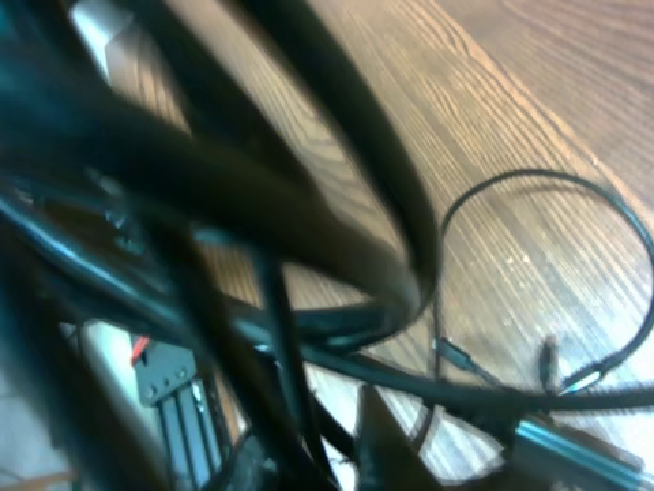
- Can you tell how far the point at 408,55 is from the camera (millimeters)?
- 441 millimeters
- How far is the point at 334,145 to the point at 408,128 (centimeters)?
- 7.7 centimeters
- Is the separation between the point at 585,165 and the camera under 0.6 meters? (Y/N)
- Y
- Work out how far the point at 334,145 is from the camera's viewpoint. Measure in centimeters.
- 44.4 centimeters
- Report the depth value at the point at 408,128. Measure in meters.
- 0.409 meters
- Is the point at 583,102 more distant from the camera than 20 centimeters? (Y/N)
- Y
